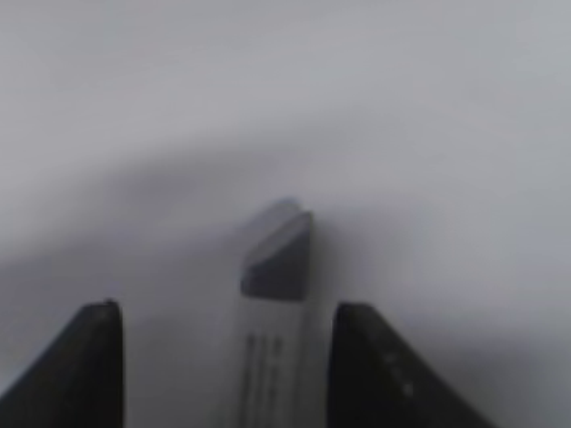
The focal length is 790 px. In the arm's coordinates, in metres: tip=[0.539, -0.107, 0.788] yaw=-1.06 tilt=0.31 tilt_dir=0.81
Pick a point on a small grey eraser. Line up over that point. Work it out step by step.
Small grey eraser: pixel (270, 404)
Going straight down, the gripper lands at: (222, 356)
Gap right in the picture ~ 0.007 m
Gap up in the picture ~ -0.008 m
Picture right, in the arm's axes = (cos(yaw), sin(yaw)) = (cos(-1.06), sin(-1.06)) = (0.489, -0.872)
Picture up, in the arm's axes = (-sin(yaw), cos(yaw)) = (0.872, 0.489)
Move = gap right * picture right + gap up * picture up = 0.007 * (0.489, -0.872) + (-0.008) * (0.872, 0.489) = (-0.004, -0.010) m
Target = tip + move = (0.539, -0.107) + (-0.004, -0.010) = (0.535, -0.117) m
Length of the move = sqrt((-0.004)**2 + (-0.010)**2) = 0.011 m
Lined up to begin with (within 0.02 m)? 0.011 < 0.02, so yes
